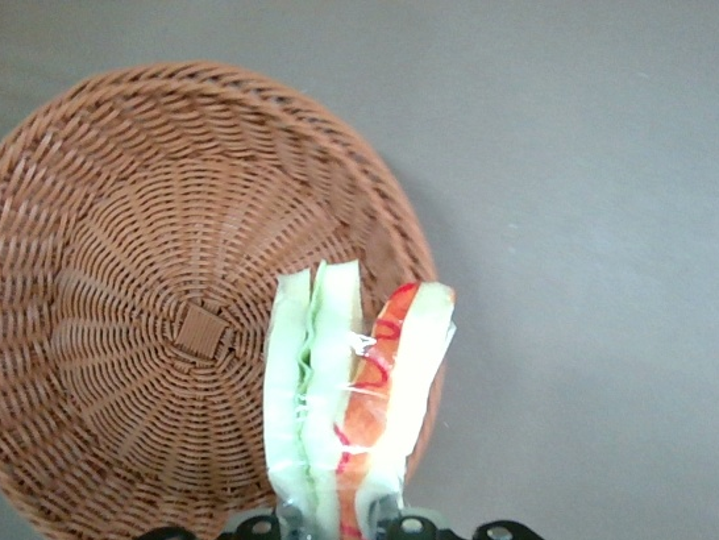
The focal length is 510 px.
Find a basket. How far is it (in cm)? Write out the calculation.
Pixel: (128, 316)
Edges: (9, 500), (300, 96)
Size in pixels = √((300 − 9)² + (500 − 96)²) = 498 px
Physical size ≈ 28.4 cm
Distance = focal length × physical size / size in pixels = 510 × 28.4 / 498 = 29.1 cm
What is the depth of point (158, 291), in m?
0.32
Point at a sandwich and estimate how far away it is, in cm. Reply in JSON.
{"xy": [350, 395], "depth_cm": 13.7}
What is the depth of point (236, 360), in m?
0.31
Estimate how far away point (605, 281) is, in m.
0.30
